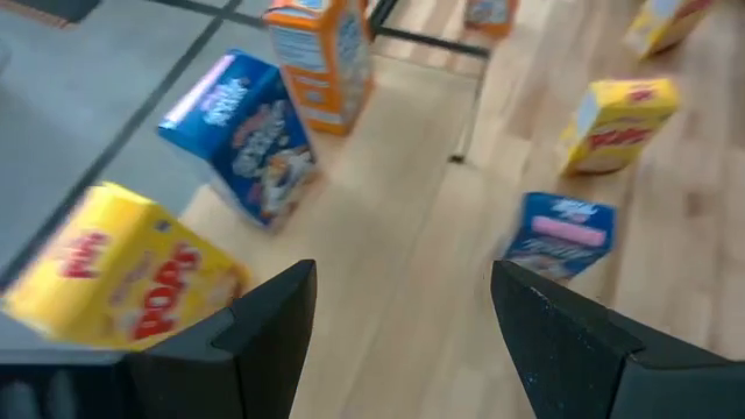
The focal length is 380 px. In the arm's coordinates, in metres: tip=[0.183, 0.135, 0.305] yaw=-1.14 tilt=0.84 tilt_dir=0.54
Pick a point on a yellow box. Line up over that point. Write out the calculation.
Yellow box: pixel (116, 285)
Where the gripper would land: (424, 374)
Gap right in the picture ≈ -0.144 m
Gap up in the picture ≈ 0.019 m
Picture right, in the arm's axes = (cos(yaw), sin(yaw)) = (cos(-1.14), sin(-1.14)) = (0.418, -0.909)
Picture up, in the arm's axes = (-sin(yaw), cos(yaw)) = (0.909, 0.418)
Move = gap right * picture right + gap up * picture up = -0.144 * (0.418, -0.909) + 0.019 * (0.909, 0.418) = (-0.043, 0.139) m
New position = tip + move = (0.183, 0.135) + (-0.043, 0.139) = (0.140, 0.274) m
Distance to move = sqrt((-0.043)^2 + 0.139^2) = 0.145 m
Lined up before moving (within 0.02 m)? 0.145 >= 0.02, so no
